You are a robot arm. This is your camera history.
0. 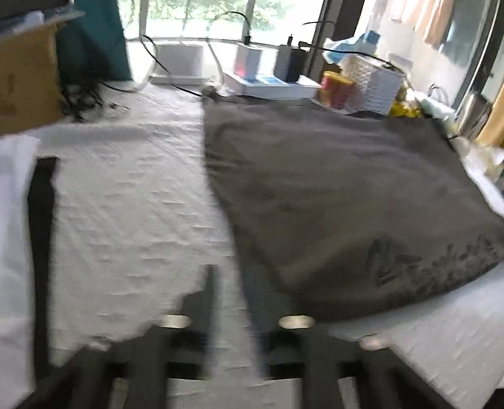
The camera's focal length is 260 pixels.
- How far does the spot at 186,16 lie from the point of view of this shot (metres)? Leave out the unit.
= 1.45
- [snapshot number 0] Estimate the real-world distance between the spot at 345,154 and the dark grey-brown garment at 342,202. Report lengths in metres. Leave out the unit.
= 0.10
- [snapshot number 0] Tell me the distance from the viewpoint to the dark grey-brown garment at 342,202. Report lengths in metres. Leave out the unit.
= 0.25
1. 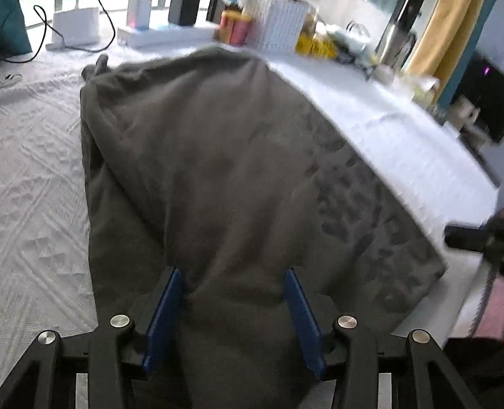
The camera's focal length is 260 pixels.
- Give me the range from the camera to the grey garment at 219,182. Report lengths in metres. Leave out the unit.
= 0.16
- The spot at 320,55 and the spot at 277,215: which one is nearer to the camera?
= spot at 277,215
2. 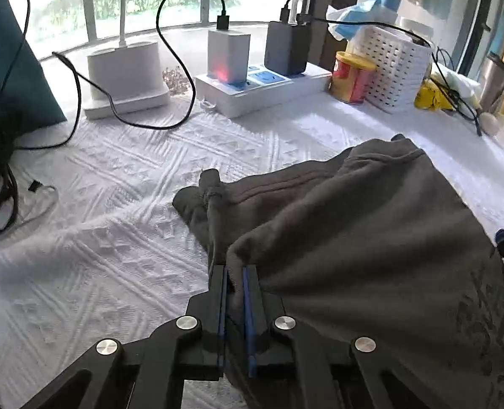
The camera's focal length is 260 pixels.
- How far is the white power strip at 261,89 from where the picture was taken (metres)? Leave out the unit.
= 0.26
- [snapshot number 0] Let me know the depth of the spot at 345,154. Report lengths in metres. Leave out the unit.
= 0.33
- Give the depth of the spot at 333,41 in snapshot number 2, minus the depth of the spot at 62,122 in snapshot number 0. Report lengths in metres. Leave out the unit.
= 0.10
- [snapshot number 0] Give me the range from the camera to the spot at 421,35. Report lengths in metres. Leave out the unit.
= 1.03
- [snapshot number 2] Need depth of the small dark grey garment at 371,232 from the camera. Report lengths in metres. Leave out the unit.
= 0.16
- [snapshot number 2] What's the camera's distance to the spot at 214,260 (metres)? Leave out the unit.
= 0.13
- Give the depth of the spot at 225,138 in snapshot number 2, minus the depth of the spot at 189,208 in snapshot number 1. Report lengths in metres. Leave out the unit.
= 0.09
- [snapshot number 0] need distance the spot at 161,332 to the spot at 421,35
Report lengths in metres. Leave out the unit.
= 1.73
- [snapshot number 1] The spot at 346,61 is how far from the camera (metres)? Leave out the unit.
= 0.51
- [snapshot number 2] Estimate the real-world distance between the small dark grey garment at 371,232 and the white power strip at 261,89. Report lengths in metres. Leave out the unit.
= 0.18
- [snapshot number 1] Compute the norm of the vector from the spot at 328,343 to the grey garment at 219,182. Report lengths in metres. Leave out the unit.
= 0.12
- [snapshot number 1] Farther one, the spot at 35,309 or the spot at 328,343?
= spot at 35,309
